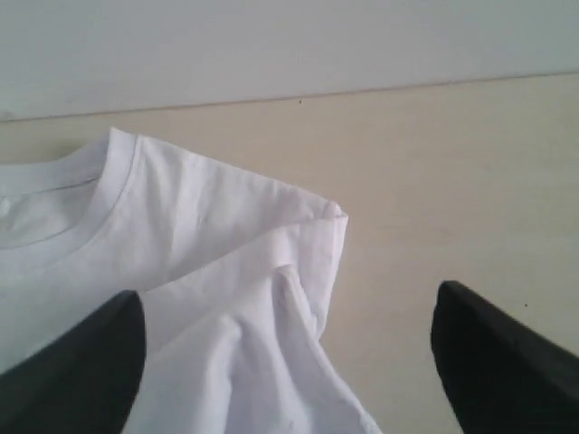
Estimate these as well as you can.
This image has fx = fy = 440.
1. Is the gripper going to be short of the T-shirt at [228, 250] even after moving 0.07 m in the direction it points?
Yes
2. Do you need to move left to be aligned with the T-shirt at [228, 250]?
Yes
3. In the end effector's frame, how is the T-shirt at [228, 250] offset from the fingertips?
0.037 m to the left, 0.053 m down, 0.146 m forward
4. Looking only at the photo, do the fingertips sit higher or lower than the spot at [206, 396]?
Higher
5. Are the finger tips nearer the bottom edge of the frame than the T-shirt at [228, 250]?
Yes
